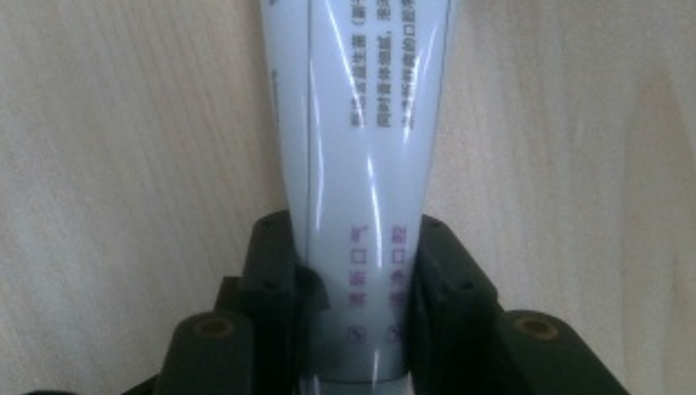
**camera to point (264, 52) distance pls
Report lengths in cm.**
Its depth is about 10.5 cm.

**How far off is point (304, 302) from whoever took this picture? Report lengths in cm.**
It's roughly 7.8 cm from the lens.

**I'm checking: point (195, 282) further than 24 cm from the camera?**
No

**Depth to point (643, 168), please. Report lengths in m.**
0.125 m or so.

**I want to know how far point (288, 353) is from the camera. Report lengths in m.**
Looks like 0.072 m.

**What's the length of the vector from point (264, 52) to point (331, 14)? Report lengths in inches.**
That's roughly 1.6 in.

